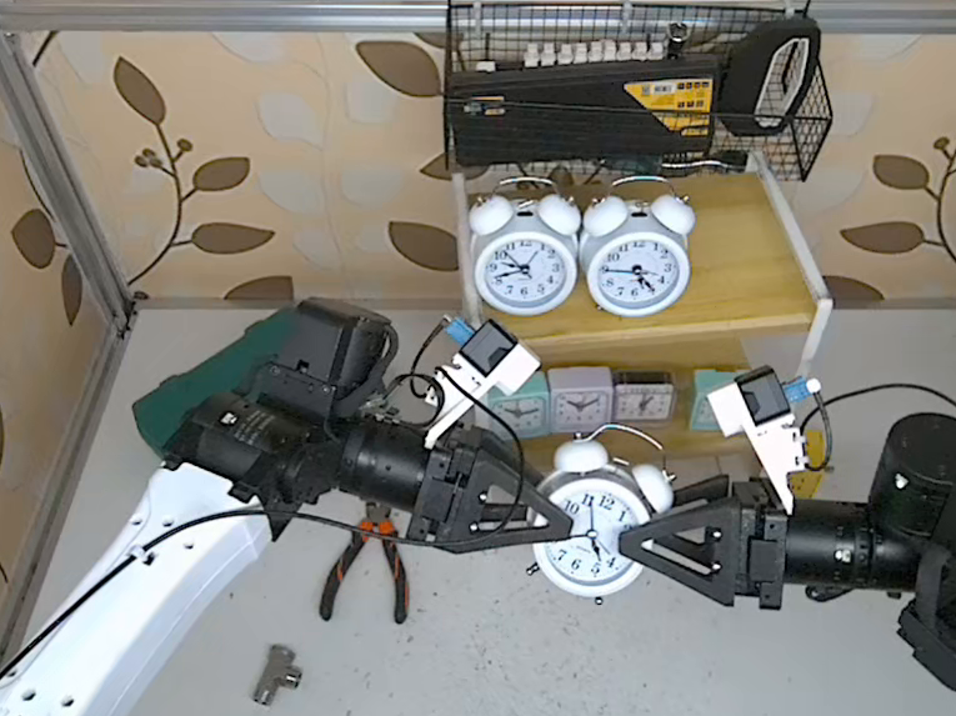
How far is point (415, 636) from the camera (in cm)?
94.0
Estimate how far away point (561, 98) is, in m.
0.843
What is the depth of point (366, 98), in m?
1.020
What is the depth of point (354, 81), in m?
1.011
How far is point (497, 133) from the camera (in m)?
0.857
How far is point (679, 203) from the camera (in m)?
0.700
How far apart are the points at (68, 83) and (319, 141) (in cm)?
27.8
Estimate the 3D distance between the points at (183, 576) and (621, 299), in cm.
41.4
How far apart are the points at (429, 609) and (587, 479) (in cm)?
40.6
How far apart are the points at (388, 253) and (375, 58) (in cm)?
27.5
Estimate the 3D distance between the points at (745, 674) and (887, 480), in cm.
43.3
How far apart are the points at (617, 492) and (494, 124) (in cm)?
40.7
